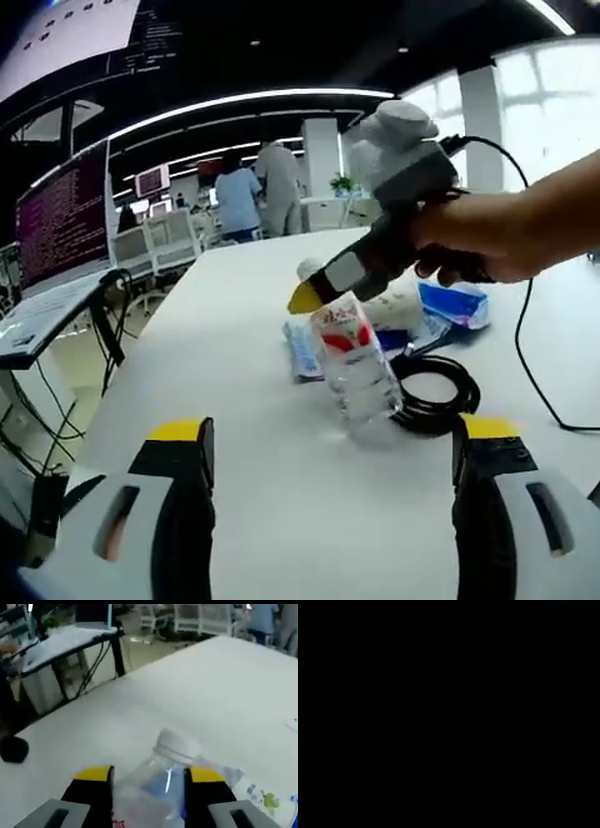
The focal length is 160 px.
Quick one: pixel (166,624) nearer the lens than pixel (106,763)? Nope.
What's the z-distance of pixel (147,628) from the camera? Answer in metres. Digits only. 3.437
Camera-to-pixel (226,732) range? Answer in metres. Digits only. 0.269
